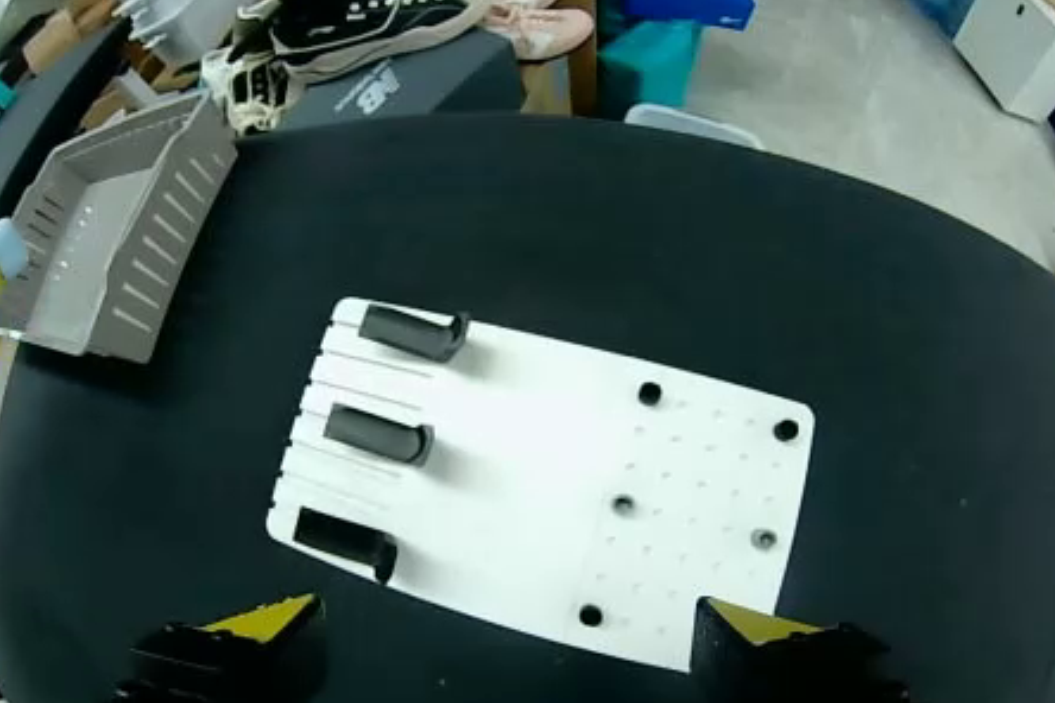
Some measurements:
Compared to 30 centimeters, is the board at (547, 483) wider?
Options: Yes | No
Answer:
No
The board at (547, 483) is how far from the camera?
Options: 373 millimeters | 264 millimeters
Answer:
264 millimeters
